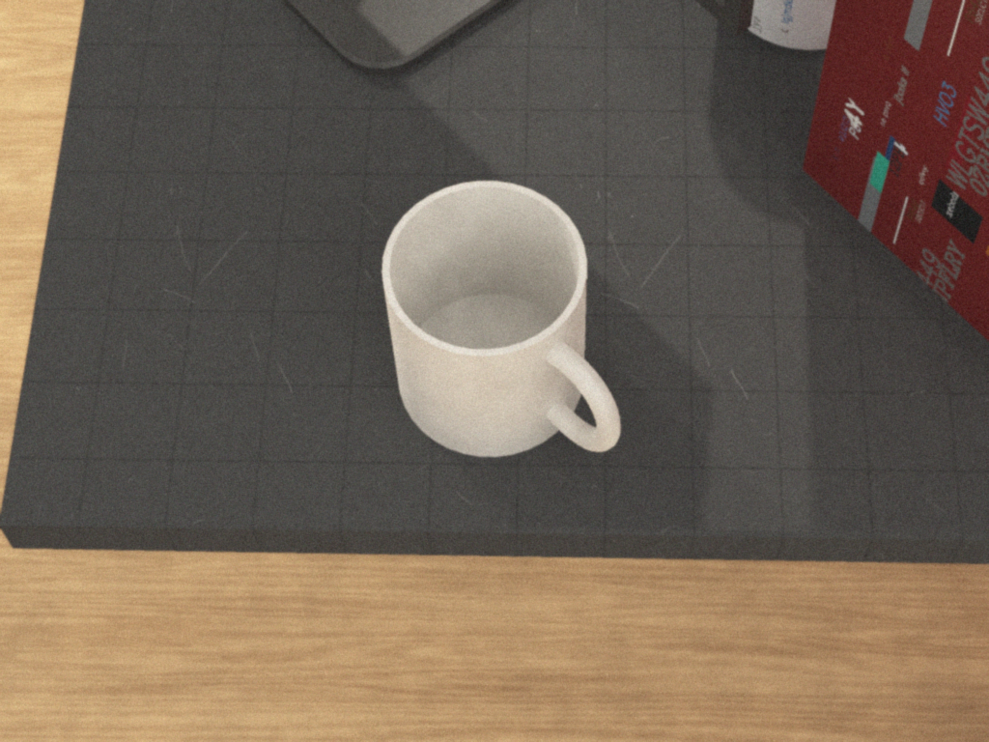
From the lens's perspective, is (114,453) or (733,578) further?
(733,578)

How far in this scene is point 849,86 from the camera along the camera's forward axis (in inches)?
33.10

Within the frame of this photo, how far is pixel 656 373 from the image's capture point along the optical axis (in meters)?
0.87

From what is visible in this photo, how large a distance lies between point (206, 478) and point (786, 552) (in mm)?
256

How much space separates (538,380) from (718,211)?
0.16 meters

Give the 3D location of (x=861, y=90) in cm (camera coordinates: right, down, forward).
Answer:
(15.8, -12.1, 83.5)

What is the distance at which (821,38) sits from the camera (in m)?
0.94

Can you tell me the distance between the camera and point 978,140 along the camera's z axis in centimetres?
78.4

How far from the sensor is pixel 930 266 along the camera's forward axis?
2.870ft

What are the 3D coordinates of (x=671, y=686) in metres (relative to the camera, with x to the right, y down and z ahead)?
(0.133, 0.236, 1.452)

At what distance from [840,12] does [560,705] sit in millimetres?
757

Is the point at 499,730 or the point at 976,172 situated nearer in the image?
the point at 976,172

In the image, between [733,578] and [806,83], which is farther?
[733,578]

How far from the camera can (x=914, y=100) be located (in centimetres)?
80.6

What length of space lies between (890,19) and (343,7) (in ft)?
0.97

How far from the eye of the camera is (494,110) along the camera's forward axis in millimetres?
941

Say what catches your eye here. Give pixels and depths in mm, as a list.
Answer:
- mug (488, 298): 886 mm

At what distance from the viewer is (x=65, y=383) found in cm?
87.6
